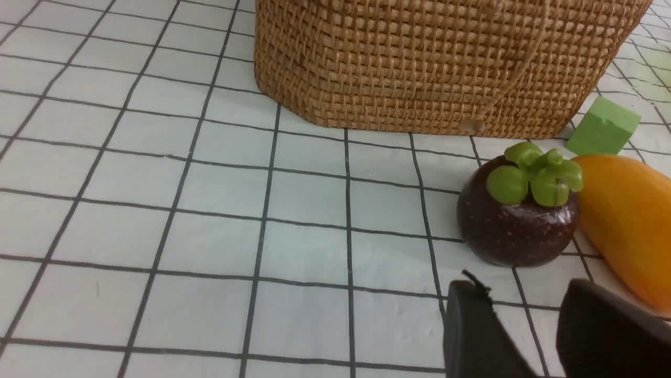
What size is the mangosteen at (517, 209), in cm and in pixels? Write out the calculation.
Real span: about 6.9 cm
Edge pixels: (507, 265), (530, 143)
Apparent span = sqrt((530 - 507)^2 + (265 - 143)^2) = 124 px
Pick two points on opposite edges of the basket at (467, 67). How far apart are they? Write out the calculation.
Real span: about 24.7 cm
Edge pixels: (254, 69), (605, 69)
Apparent span = 605 - 254 = 351 px
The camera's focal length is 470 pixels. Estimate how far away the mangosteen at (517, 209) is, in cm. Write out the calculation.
Depth = focal length * real span / apparent span = 470 * 6.9 / 124 = 26.2 cm
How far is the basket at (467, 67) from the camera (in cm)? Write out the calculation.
Depth = focal length * real span / apparent span = 470 * 24.7 / 351 = 33.1 cm
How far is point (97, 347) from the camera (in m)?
0.202
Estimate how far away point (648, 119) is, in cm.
42.7
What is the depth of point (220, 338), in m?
0.216
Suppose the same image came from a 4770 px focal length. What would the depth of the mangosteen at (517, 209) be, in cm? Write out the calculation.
Depth = focal length * real span / apparent span = 4770 * 6.9 / 124 = 265.4 cm
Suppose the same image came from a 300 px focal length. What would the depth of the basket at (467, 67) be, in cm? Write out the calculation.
Depth = focal length * real span / apparent span = 300 * 24.7 / 351 = 21.1 cm
